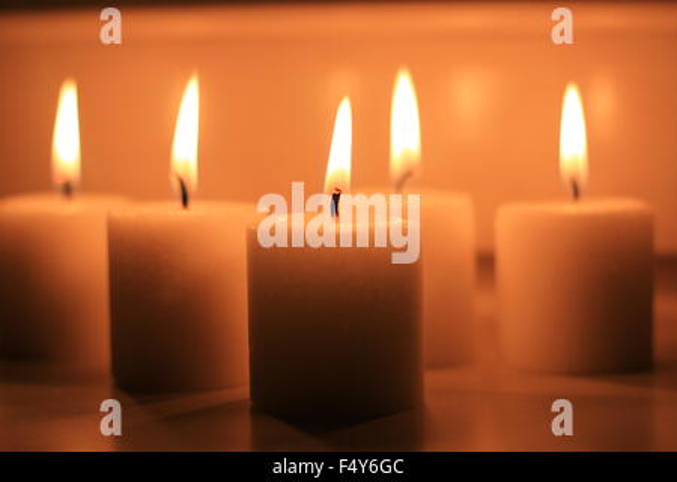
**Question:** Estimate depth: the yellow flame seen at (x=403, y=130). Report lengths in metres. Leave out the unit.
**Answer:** 0.604

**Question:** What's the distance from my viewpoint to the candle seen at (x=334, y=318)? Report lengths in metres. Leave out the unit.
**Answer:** 0.514

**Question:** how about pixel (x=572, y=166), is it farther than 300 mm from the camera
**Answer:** yes

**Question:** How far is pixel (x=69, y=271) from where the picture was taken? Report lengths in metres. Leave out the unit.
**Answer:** 0.597

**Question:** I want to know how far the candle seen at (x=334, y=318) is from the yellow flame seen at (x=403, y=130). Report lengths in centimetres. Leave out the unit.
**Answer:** 10.9

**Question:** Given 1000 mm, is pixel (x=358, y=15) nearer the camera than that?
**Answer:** yes

